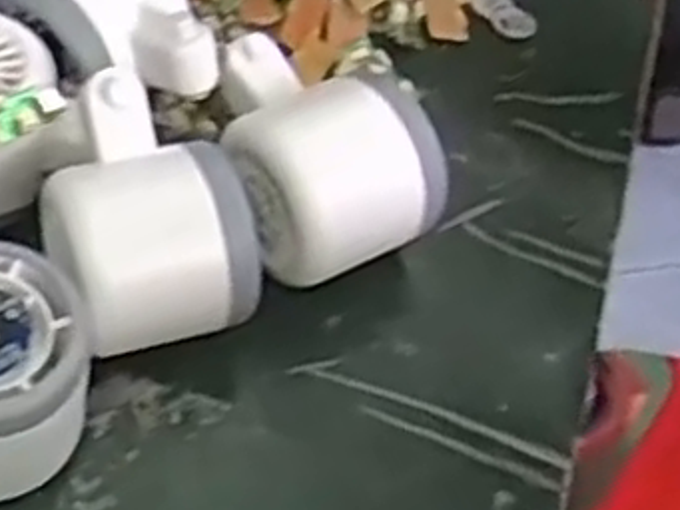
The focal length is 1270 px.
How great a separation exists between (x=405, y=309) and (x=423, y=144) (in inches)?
2.31

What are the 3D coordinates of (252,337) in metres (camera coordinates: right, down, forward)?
(-0.029, 0.027, 0.412)

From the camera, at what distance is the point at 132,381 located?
1.286ft

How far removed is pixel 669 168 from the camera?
2.254 ft

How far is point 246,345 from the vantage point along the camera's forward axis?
40.9 cm

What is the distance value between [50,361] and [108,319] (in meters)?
0.031

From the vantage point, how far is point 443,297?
1.422ft

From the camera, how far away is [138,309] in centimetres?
36.7

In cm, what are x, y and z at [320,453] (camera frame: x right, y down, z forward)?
(-0.7, 6.0, 39.0)

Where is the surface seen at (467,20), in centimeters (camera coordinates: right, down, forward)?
(4.9, -9.3, 51.3)

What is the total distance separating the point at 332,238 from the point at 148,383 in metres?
0.072

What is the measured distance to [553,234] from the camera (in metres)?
0.458

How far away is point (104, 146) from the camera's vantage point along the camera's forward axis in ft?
1.230

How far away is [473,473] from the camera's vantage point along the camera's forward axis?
399 mm

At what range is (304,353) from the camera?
1.361 feet
